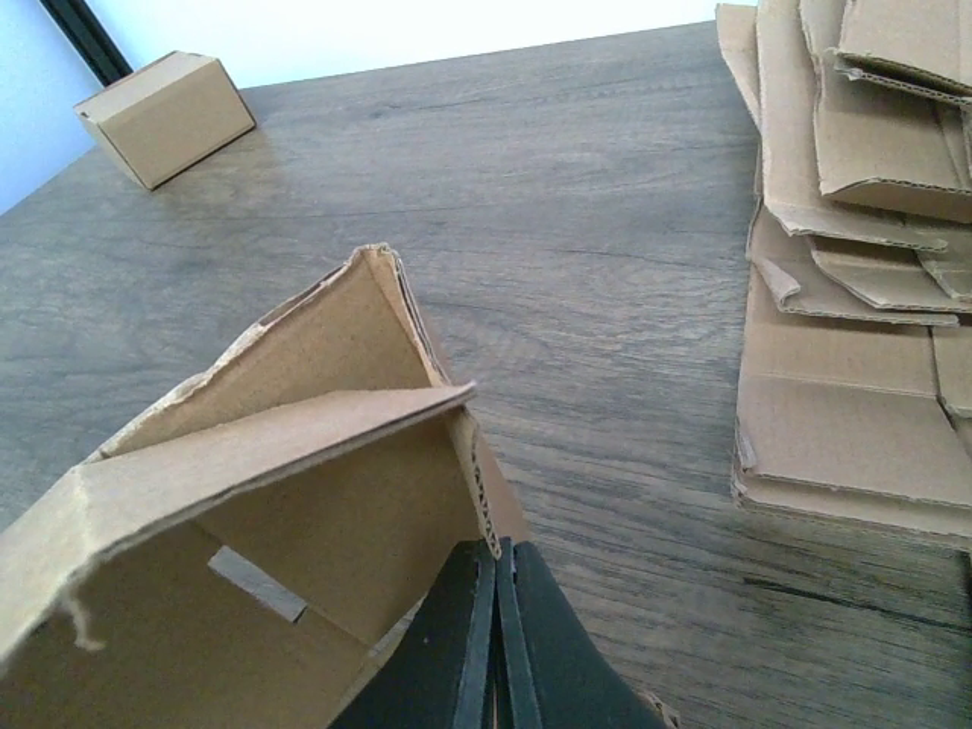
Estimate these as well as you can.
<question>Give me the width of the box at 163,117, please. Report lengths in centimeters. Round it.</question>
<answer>12 centimeters</answer>
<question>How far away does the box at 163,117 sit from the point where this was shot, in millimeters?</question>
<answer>481 millimeters</answer>
